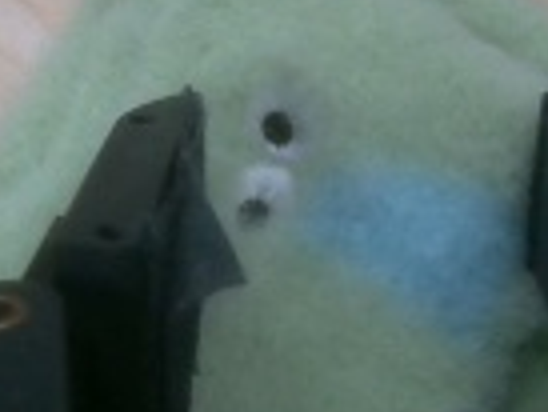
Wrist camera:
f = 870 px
camera range to the patched green mitten @ <386, 226> (inches)	3.5
camera range to the surface at <194, 106> (inches)	3.7
depth excess of the surface at <462, 54> over the surface at <34, 366> (inches)	1.2
the surface at <310, 214> observed depth (inches)	3.5
the surface at <498, 234> camera distance (inches)	3.5
viewer distance to the surface at <442, 106> (inches)	3.6
